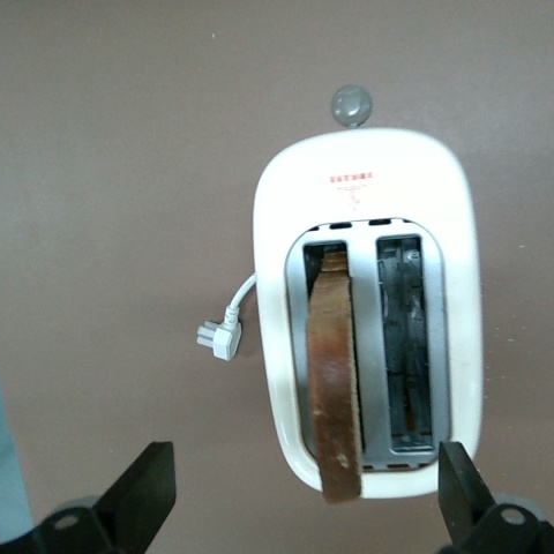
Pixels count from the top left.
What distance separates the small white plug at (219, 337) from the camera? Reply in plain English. The small white plug at (219, 337) appears at a camera distance of 0.413 m.
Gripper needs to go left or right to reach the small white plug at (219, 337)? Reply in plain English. The lateral correction needed for the small white plug at (219, 337) is to the left.
